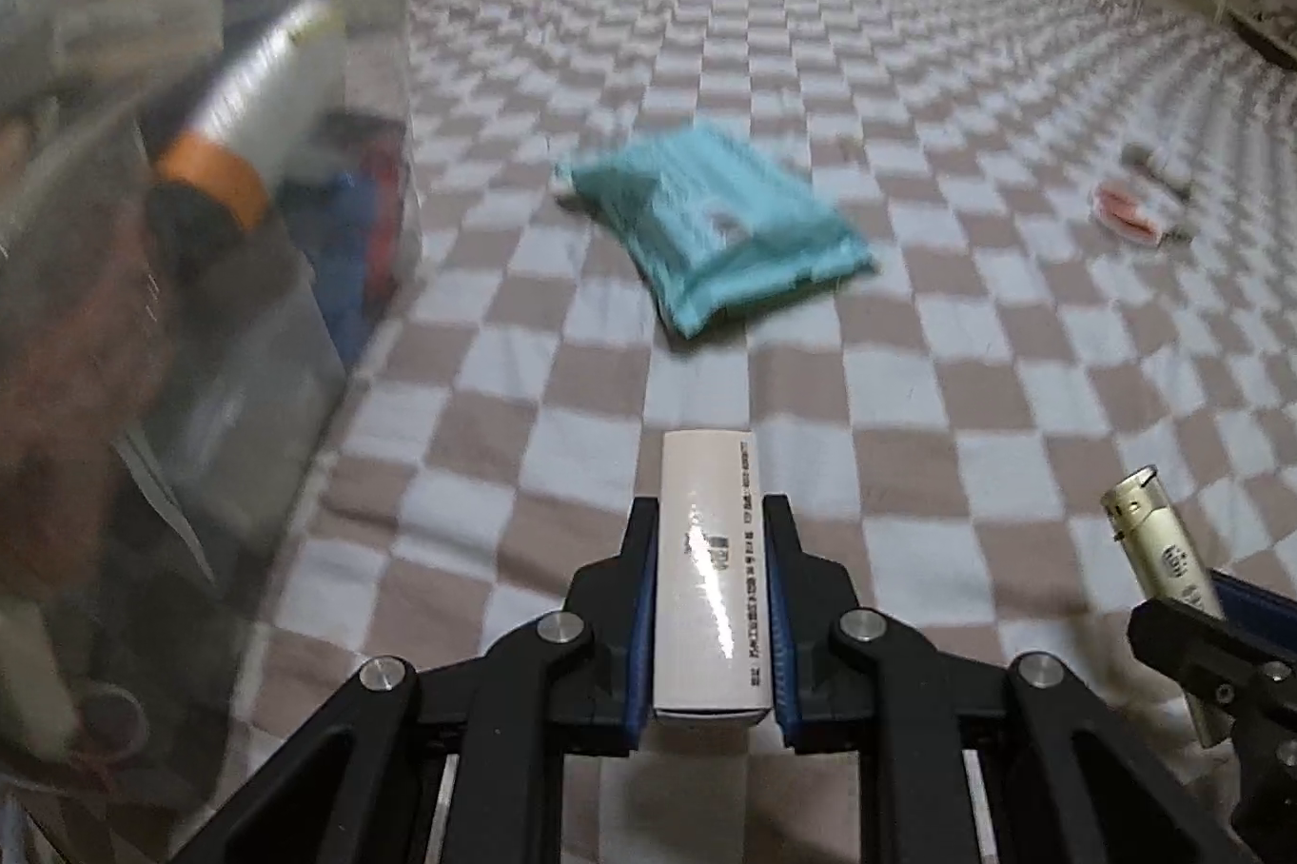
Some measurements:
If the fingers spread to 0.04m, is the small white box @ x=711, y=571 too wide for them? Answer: No
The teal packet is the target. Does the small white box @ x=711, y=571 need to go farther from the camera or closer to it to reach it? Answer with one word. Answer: Farther
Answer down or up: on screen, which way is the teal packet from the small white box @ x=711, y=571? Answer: Up
